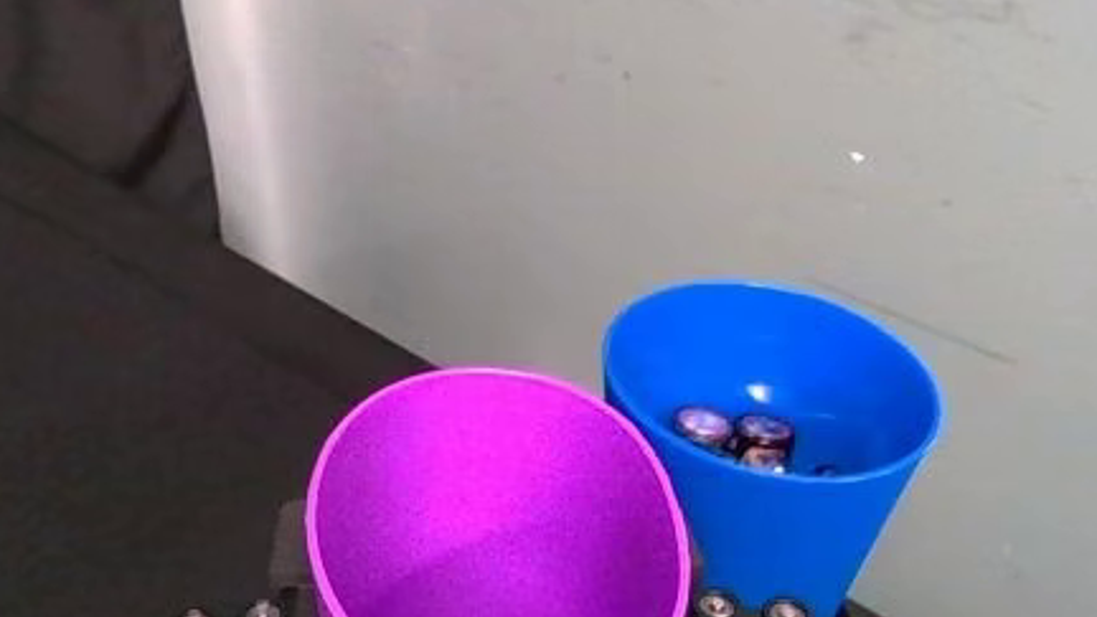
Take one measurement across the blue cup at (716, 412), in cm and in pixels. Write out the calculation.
Real size ≈ 5.8 cm
Edges: (603, 348), (891, 511)
Apparent size = √((891 - 603)² + (511 - 348)²) = 331 px
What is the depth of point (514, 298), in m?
0.829
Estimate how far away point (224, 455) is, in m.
0.419
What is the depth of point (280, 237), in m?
1.053
